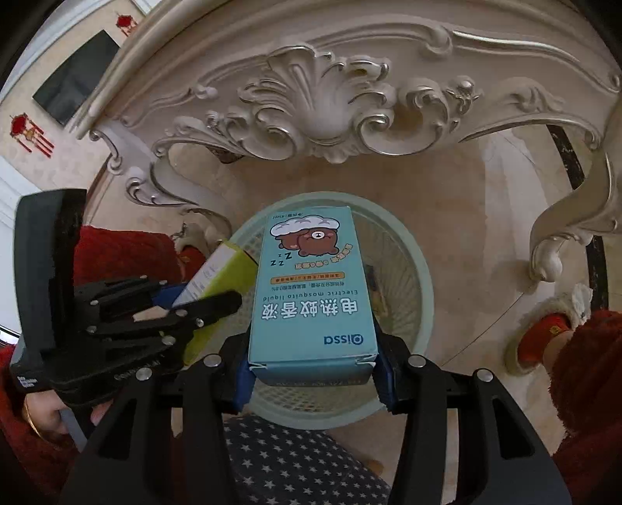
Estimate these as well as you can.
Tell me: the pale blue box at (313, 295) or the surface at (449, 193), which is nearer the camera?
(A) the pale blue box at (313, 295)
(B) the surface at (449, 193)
A
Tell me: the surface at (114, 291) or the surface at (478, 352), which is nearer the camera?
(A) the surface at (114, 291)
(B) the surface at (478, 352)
A
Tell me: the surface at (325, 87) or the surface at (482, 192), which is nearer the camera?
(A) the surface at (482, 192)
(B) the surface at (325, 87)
B
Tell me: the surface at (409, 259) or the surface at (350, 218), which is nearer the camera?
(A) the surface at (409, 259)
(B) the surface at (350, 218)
B
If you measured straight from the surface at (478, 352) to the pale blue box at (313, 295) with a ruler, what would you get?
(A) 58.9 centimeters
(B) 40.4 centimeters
B
